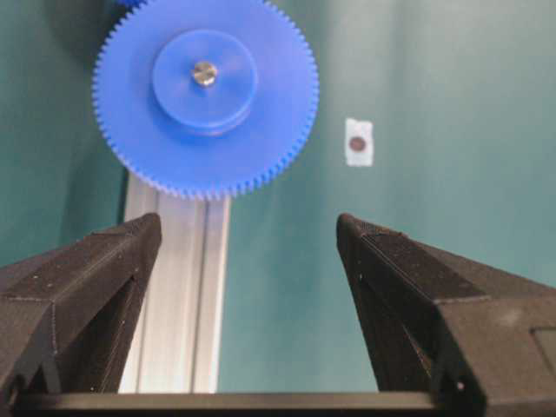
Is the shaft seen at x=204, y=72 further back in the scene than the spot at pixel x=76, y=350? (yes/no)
Yes
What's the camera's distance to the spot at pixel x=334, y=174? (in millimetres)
362 mm
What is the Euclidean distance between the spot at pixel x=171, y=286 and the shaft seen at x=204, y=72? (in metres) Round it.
0.13 m
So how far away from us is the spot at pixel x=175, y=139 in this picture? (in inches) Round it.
12 in
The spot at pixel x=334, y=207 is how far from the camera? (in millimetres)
357 mm
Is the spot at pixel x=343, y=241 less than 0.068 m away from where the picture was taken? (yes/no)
No
